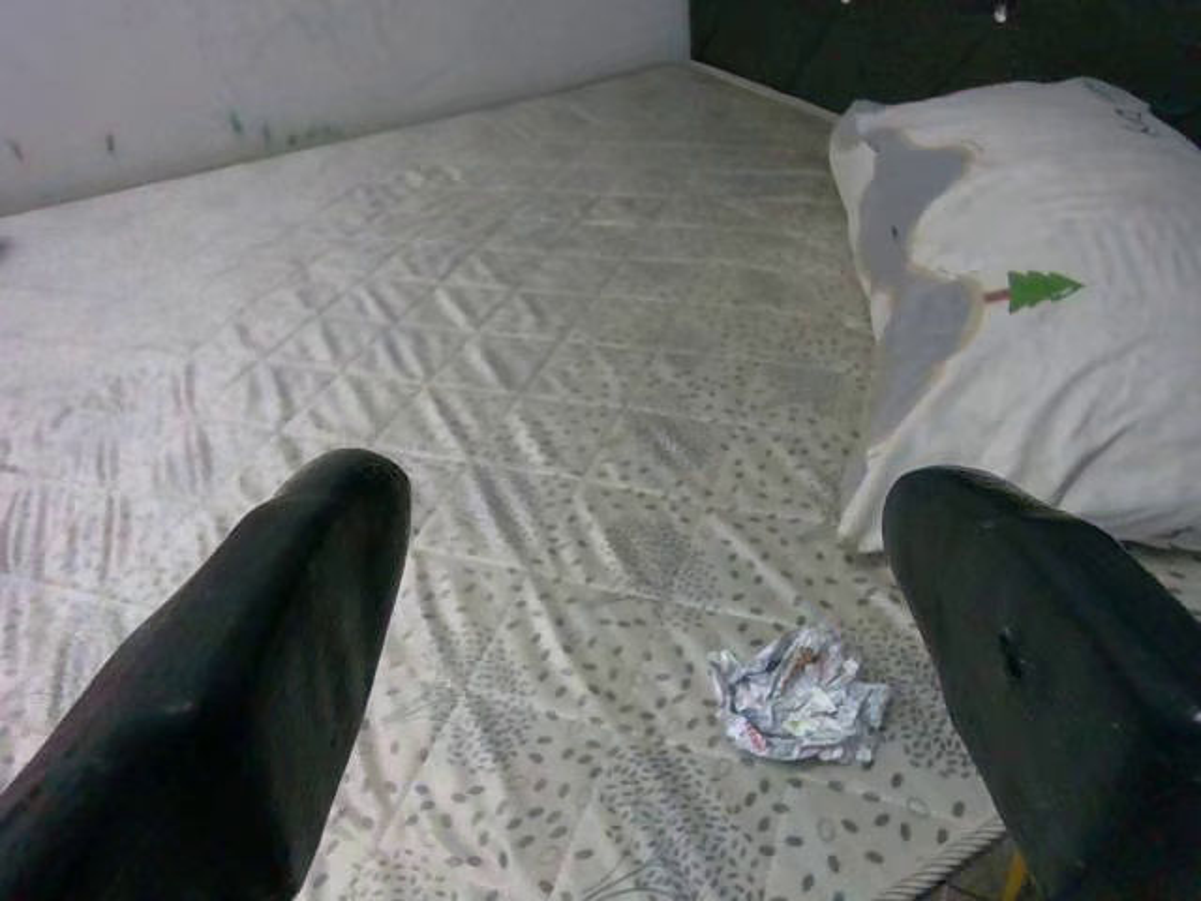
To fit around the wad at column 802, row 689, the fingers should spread 3.7 in.
